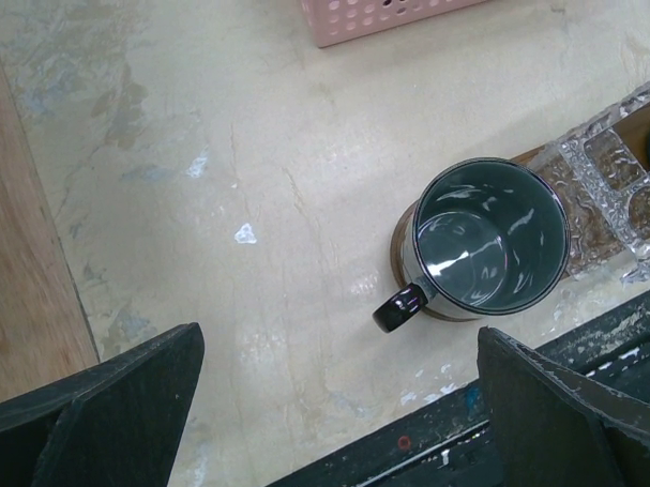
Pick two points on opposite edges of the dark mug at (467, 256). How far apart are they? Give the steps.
Real size ≈ 8.8 cm
Endpoints: (454, 166), (477, 318)
Apparent size = √((477 - 454)² + (318 - 166)²) = 154 px
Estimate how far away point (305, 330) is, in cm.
35.7
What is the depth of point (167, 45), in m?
0.390
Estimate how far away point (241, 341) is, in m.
0.353
